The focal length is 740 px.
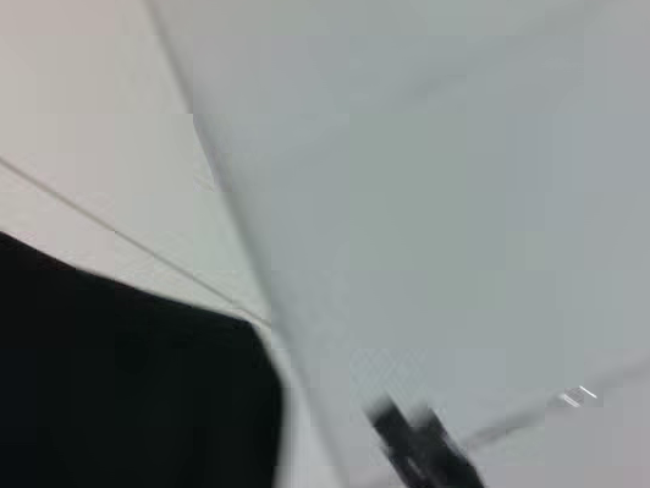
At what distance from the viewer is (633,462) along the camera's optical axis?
70.1 centimetres

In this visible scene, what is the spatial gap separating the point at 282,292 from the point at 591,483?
1.210 feet

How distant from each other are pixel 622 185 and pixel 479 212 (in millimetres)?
144

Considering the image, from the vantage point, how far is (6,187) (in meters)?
0.405

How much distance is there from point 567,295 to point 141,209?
0.428 m

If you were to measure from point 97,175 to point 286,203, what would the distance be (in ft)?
1.105

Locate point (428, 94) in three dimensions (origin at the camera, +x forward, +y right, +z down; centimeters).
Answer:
(83.2, 11.5, -16.7)

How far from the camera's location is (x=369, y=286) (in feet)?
2.638

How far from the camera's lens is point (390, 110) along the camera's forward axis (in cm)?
84.0

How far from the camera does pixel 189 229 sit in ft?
2.255

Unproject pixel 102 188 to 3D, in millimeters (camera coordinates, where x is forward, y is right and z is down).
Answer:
(532, -157, -39)

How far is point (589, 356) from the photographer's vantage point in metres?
0.731

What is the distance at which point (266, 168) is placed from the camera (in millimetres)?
865

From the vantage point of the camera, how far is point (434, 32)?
0.845 metres

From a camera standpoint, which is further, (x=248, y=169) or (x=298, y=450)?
(x=248, y=169)

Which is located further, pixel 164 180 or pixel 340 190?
pixel 340 190

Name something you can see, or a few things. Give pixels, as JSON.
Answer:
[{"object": "black shirt", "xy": [105, 409]}]
